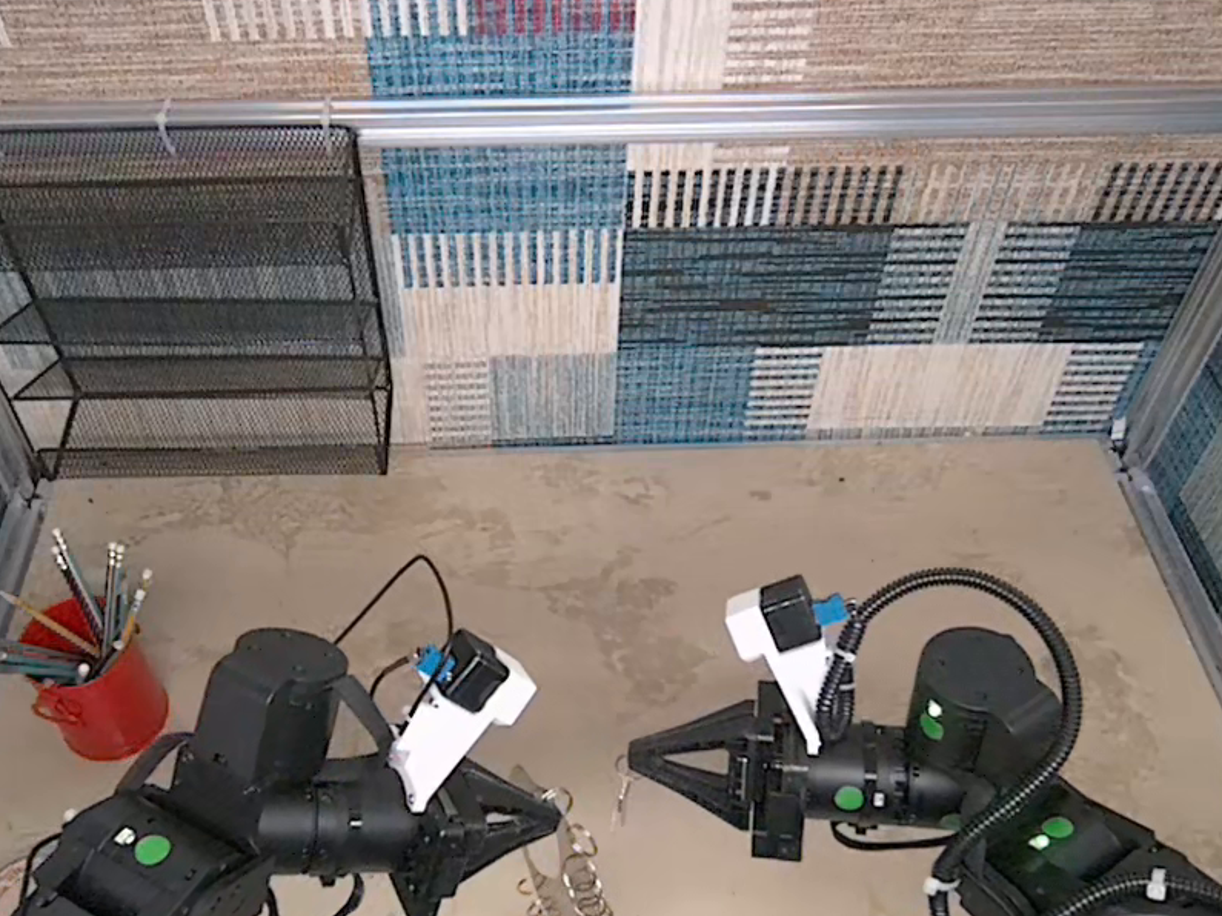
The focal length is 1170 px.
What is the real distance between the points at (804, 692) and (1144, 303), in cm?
74.0
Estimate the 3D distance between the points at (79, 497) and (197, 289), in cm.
26.4
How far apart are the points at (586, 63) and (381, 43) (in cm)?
16.4
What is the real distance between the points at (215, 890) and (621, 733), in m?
0.547
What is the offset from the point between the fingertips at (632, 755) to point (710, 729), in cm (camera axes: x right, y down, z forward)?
4.4, -1.8, -2.0
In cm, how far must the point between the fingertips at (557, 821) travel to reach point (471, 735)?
10.6
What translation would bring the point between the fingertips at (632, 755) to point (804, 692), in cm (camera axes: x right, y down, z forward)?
9.3, -4.2, -4.5
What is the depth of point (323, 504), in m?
1.191
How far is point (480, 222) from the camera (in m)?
1.062
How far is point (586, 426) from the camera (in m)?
1.259
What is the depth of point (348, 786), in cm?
61.5
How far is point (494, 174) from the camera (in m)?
1.026
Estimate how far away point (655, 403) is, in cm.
123.4
